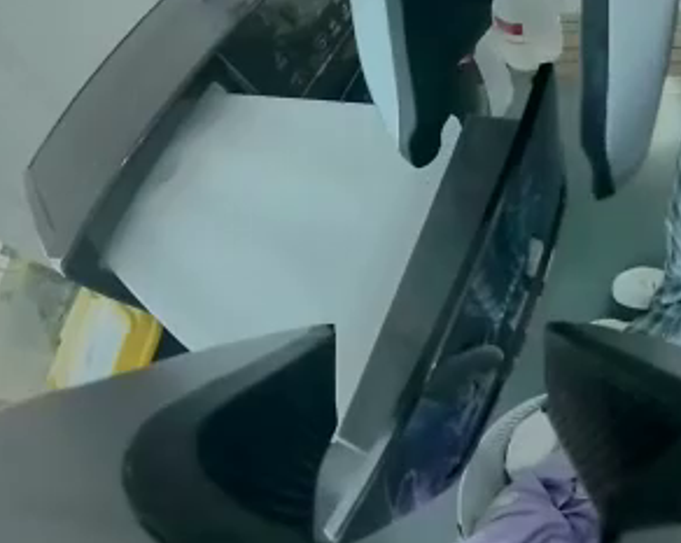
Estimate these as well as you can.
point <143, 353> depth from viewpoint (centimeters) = 78.8
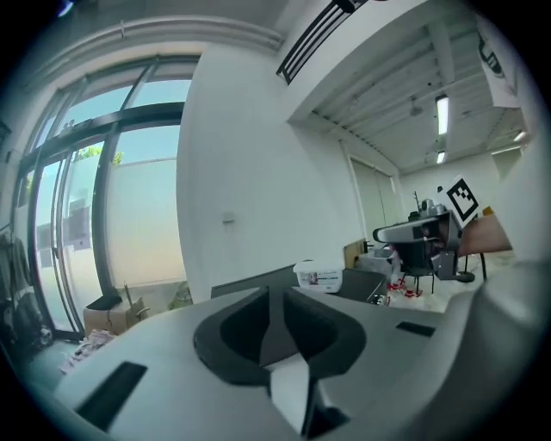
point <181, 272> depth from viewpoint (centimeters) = 105.8
